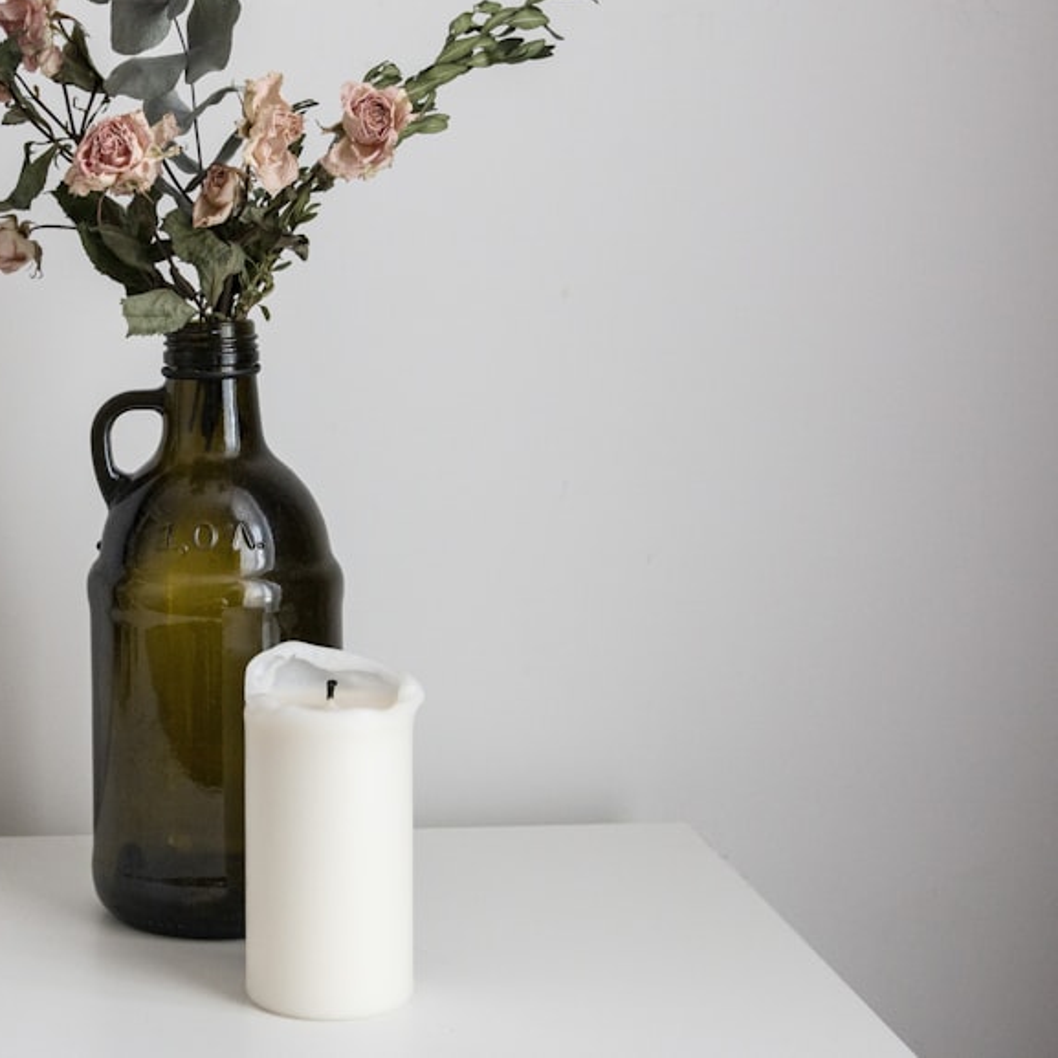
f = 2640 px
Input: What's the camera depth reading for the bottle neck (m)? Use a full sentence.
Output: Measured from the camera, the bottle neck is 1.106 m away.
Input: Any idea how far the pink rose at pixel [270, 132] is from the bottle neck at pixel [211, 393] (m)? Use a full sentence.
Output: The straight-line distance between the pink rose at pixel [270, 132] and the bottle neck at pixel [211, 393] is 0.123 m.
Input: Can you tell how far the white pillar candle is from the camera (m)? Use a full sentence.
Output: The estimated depth of the white pillar candle from the camera is 1.019 m.
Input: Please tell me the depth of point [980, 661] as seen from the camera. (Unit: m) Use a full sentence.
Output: Point [980, 661] lies at roughly 1.291 m from the camera.
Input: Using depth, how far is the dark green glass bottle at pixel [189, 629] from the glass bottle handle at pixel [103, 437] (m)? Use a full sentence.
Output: The straight-line distance between the dark green glass bottle at pixel [189, 629] and the glass bottle handle at pixel [103, 437] is 0.100 m.
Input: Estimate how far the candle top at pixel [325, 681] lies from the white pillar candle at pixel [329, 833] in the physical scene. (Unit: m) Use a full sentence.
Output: The segment joining the white pillar candle at pixel [329, 833] and the candle top at pixel [325, 681] has a length of 0.070 m.
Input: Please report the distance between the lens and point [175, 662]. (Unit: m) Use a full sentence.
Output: Point [175, 662] lies at roughly 1.105 m from the camera.
